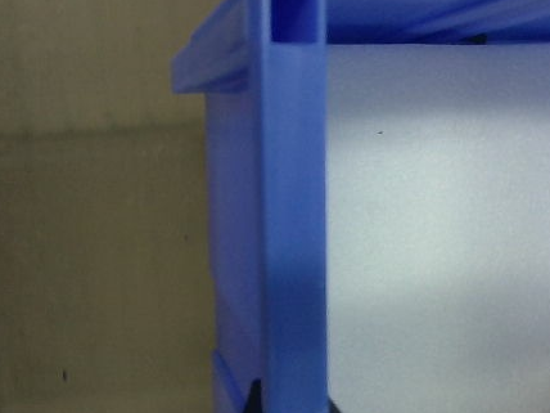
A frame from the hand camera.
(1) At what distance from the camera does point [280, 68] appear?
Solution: ~9.9 cm.
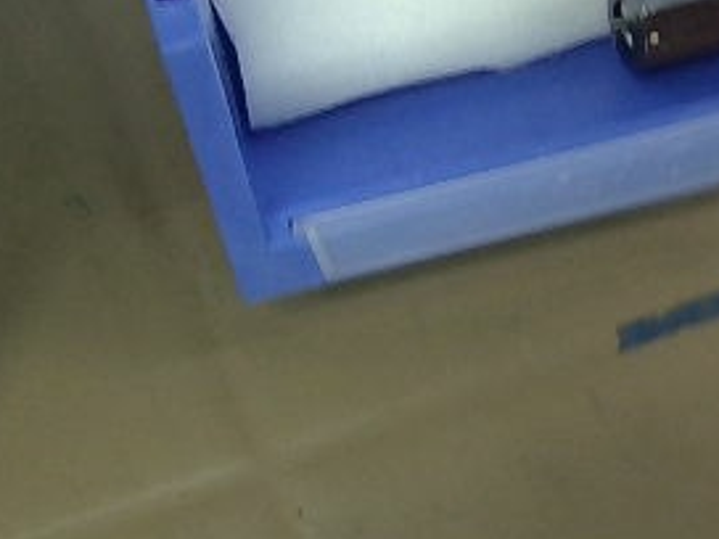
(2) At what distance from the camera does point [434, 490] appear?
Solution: ~46.8 cm.
